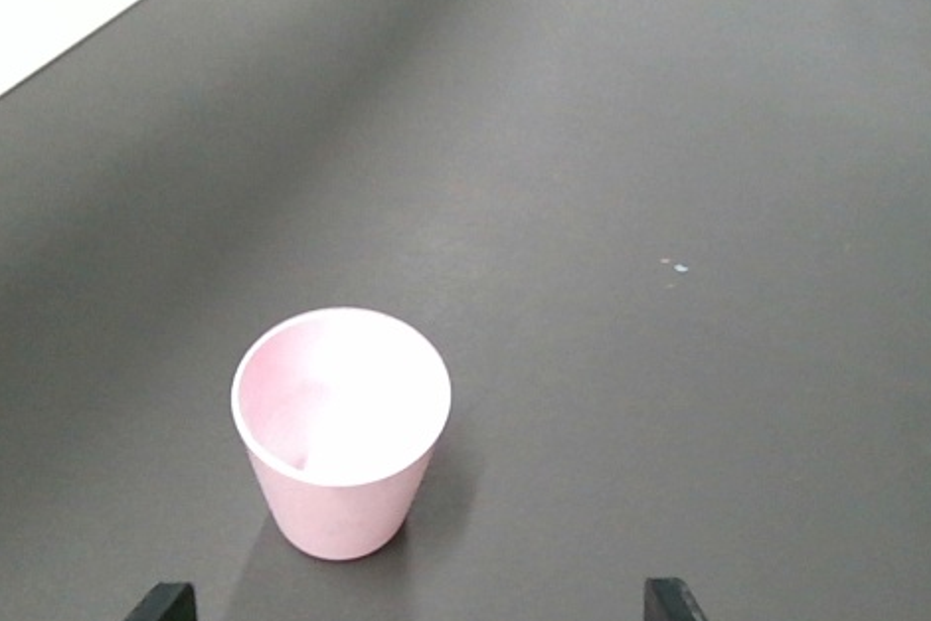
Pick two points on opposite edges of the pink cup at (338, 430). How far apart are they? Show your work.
Physical size ≈ 7.1 cm
Opposite edges: (234, 387), (426, 467)
Size in pixels = √((426 − 234)² + (467 − 387)²) = 208 px
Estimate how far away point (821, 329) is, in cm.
44.4
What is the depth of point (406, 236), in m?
0.447
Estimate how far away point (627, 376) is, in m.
0.401
